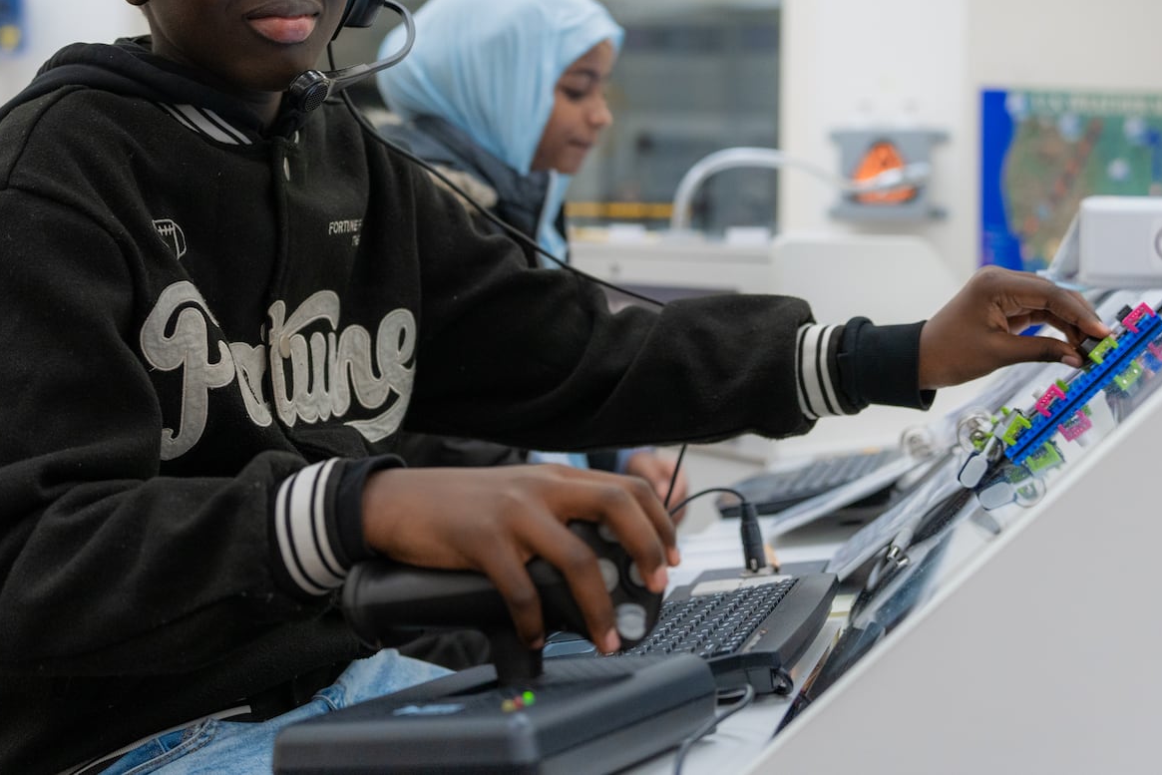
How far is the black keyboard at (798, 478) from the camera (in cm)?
169.8
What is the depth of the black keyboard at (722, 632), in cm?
94.2
